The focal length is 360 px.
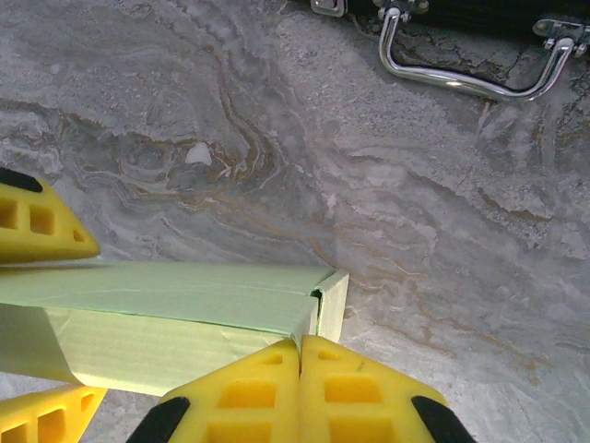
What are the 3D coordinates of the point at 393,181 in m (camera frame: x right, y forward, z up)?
(0.060, 0.224, 0.025)

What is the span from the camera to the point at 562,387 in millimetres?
179

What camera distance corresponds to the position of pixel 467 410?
0.186 m

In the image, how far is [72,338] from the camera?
0.109m

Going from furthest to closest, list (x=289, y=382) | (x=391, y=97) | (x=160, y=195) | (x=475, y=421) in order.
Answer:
1. (x=160, y=195)
2. (x=391, y=97)
3. (x=475, y=421)
4. (x=289, y=382)

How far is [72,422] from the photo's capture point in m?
0.125

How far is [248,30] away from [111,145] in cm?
14.1

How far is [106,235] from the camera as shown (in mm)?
264

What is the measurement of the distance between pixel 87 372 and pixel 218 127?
19.2cm

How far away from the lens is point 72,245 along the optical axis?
0.138 m

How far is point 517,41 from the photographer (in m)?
0.221

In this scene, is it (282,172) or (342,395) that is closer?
(342,395)

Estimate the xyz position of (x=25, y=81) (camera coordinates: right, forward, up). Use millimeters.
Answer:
(-248, 326, 128)

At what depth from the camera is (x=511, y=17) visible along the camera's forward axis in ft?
0.662

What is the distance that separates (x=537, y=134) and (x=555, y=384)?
13.8 cm

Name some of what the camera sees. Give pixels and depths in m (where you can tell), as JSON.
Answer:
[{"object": "metal handle", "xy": [470, 78], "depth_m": 0.217}, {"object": "paper box", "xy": [166, 314]}]

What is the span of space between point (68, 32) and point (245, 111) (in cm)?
20.7

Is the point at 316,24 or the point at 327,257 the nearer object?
the point at 327,257
